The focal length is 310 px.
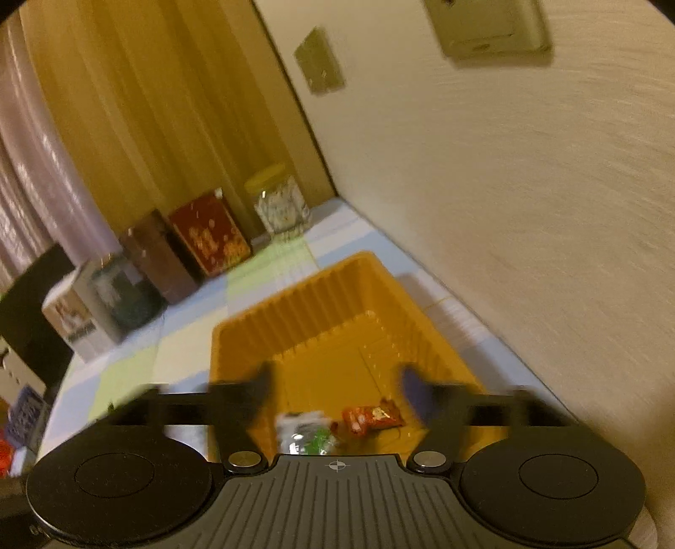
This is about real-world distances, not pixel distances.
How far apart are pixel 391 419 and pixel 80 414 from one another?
60.4 centimetres

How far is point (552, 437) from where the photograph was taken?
5.6cm

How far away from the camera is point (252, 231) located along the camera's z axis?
0.70m

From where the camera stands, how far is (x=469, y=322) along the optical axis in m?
0.32

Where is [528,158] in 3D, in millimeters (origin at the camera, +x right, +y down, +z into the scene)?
(110, -76, 142)

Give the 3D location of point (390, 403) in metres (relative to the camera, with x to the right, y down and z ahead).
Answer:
(0.050, 0.098, 0.268)

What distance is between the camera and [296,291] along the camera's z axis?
36.2 centimetres

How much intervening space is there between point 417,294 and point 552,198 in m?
0.25

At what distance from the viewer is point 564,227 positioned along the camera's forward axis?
0.14 meters

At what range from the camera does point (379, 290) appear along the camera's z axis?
0.33m

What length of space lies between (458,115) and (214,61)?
0.57m

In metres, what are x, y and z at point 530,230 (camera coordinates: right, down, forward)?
(0.127, -0.040, 0.173)

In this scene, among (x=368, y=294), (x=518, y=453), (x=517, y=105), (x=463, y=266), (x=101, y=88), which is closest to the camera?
(x=518, y=453)

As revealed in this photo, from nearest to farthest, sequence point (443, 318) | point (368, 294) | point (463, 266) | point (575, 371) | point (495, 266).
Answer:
point (575, 371) → point (495, 266) → point (463, 266) → point (443, 318) → point (368, 294)

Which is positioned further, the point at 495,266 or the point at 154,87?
the point at 154,87

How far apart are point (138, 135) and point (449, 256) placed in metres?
0.64

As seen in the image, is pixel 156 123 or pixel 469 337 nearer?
pixel 469 337

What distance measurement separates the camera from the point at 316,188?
691 mm

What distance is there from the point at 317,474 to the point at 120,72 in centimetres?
75.9

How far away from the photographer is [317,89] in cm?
42.7

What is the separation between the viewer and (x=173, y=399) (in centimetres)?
7.9

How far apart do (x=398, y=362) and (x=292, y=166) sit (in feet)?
1.67

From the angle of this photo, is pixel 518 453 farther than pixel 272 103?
No
